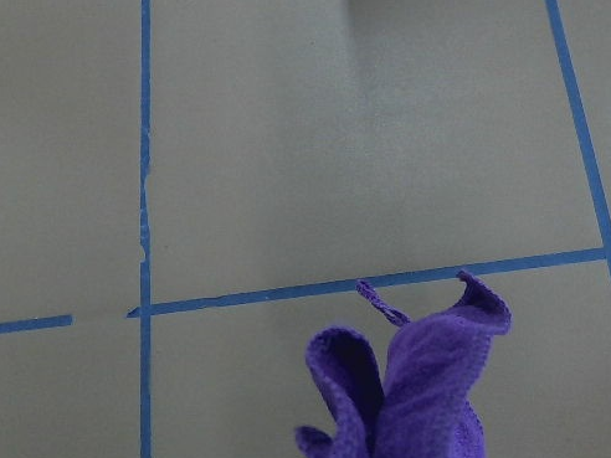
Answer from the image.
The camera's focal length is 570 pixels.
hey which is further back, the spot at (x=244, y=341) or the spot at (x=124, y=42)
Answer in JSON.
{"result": "spot at (x=124, y=42)"}

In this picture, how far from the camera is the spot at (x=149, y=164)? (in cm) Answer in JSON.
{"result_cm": 55.7}

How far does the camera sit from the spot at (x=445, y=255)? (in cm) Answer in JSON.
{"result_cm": 48.3}

